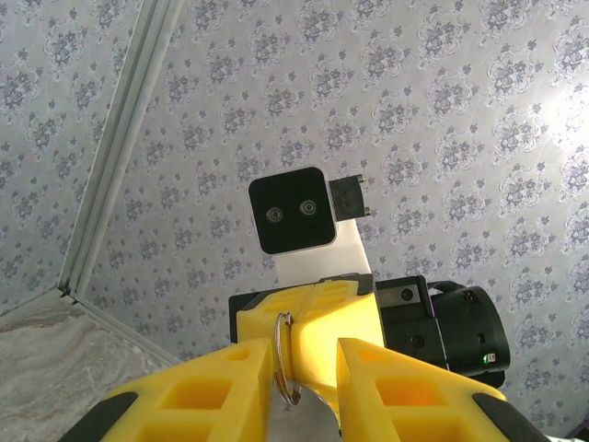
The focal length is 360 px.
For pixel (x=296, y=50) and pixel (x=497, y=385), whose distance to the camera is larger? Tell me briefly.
Probably pixel (x=296, y=50).
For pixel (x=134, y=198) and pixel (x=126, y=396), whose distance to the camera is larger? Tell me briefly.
Probably pixel (x=134, y=198).
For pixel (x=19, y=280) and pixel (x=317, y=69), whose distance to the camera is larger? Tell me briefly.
Probably pixel (x=19, y=280).
